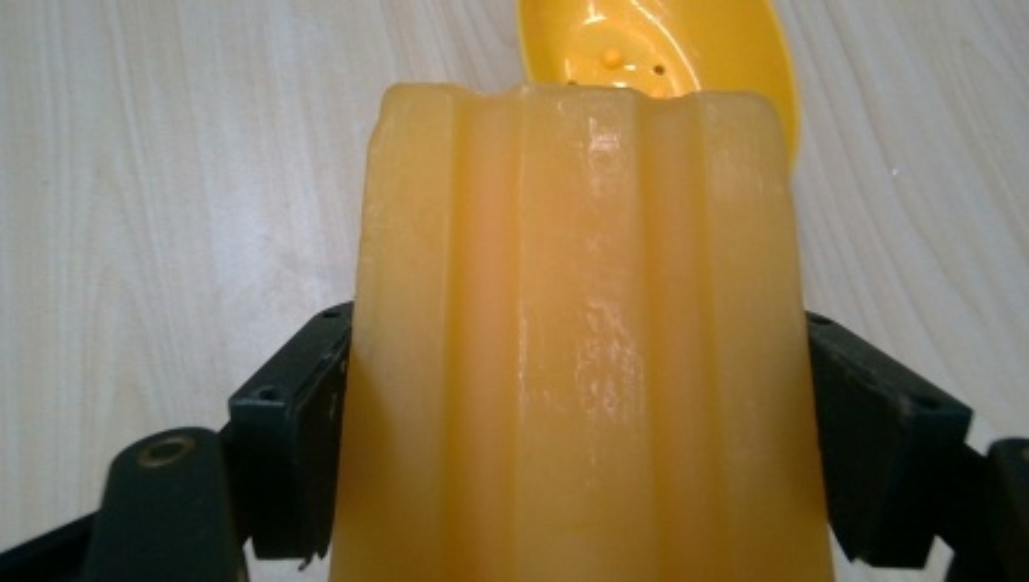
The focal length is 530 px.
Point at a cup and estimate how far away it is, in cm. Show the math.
Position in the image: (731, 49)
Edges: (530, 80), (792, 80)
Size in pixels = 792 - 530 = 262 px
Real size ≈ 9.5 cm
Distance from the camera = focal length · real size / size in pixels = 530 · 9.5 / 262 = 19.2 cm
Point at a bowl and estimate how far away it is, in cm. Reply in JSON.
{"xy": [661, 56], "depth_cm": 20.8}
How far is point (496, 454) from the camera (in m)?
0.072
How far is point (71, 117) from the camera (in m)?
0.208
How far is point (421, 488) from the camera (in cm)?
7.2
